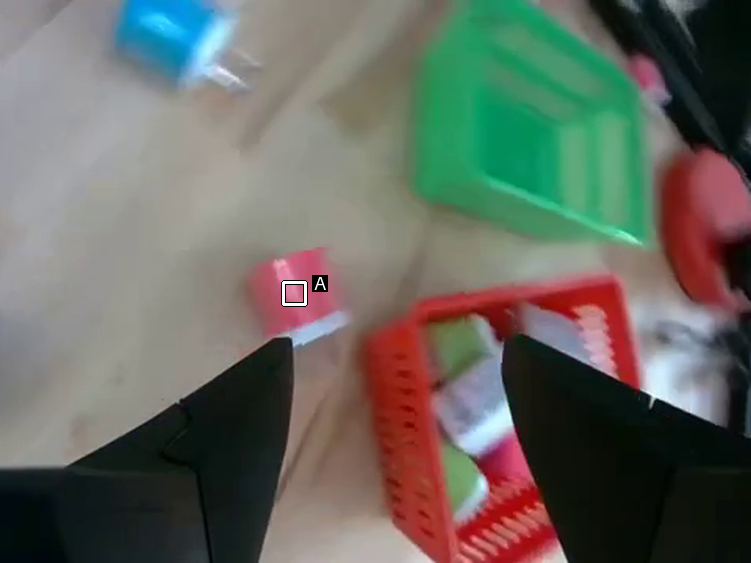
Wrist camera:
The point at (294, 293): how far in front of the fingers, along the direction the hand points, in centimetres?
Approximately 9 centimeters.

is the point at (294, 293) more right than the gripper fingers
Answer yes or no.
No.

